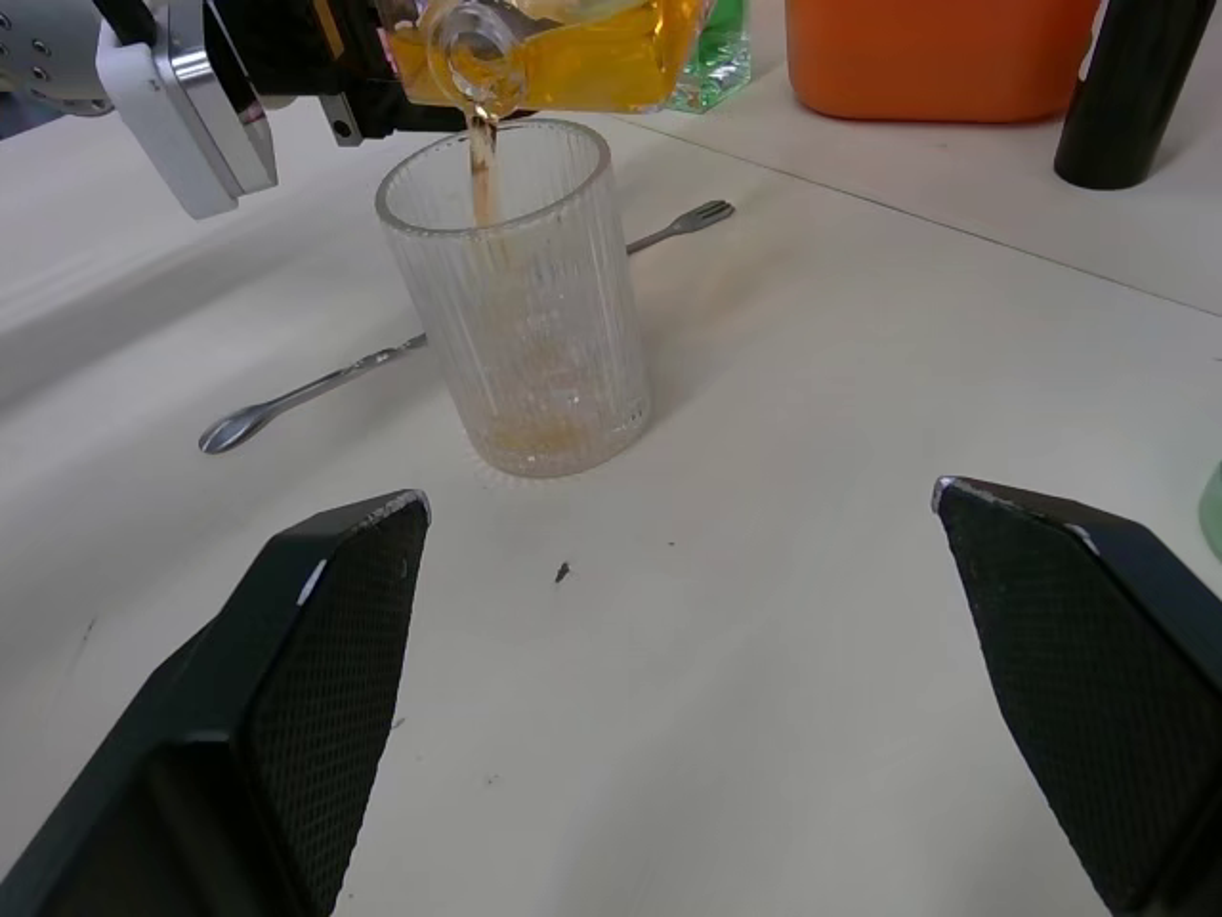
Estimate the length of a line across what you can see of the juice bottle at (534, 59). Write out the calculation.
True size ≈ 8.5 cm
Edges: (394, 59), (686, 59)
Apparent size = 686 - 394 = 292 px
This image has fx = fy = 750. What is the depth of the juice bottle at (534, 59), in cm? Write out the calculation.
Depth = focal length × true size / apparent size = 750 × 8.5 / 292 = 21.8 cm
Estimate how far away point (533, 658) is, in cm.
20.4
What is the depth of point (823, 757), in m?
0.173
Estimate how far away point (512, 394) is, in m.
0.230
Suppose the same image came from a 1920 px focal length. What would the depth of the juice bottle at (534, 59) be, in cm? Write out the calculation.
Depth = focal length × true size / apparent size = 1920 × 8.5 / 292 = 55.9 cm
